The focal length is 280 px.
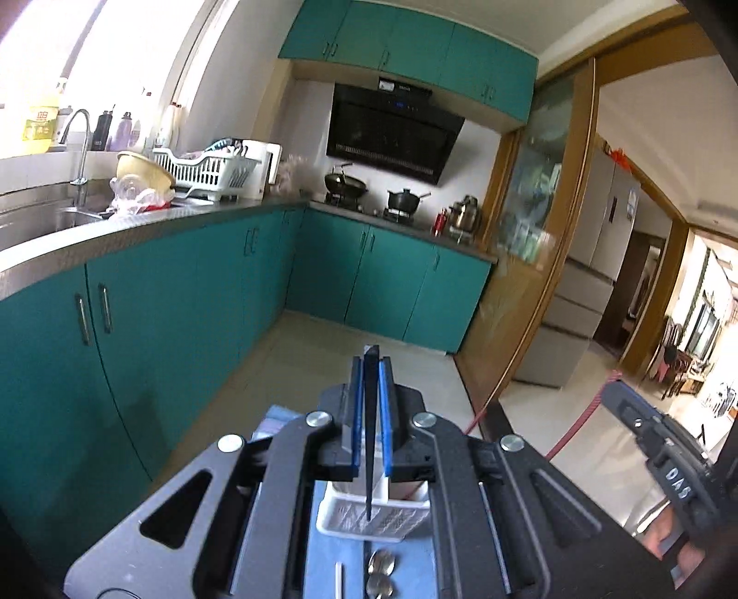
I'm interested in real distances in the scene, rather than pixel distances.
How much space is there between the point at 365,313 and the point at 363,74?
5.573ft

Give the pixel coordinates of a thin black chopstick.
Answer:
(369, 489)

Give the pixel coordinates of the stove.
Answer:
[400,216]

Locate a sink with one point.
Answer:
[69,217]

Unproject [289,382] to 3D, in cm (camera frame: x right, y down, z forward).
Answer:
(-38.0, 43.8, 129.2)

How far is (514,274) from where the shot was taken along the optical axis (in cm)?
151.4

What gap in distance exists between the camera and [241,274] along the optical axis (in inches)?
40.81

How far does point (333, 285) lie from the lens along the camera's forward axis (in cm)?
186.1

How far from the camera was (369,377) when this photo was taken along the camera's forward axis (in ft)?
0.387

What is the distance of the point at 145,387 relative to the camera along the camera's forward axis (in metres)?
0.523

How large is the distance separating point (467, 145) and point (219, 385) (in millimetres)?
2337

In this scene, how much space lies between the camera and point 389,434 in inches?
2.89

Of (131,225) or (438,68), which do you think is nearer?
(131,225)

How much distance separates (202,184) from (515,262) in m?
1.632

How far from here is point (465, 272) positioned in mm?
1794

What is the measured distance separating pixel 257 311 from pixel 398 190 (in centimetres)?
140.3

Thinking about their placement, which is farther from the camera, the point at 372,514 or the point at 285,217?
the point at 285,217

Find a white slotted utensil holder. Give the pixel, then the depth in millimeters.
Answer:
(342, 516), 279 millimeters

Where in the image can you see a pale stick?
(339,581)

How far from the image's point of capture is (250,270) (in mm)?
1108

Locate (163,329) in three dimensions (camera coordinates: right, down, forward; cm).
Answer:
(-52.6, 9.6, 58.9)

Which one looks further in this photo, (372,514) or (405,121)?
(405,121)
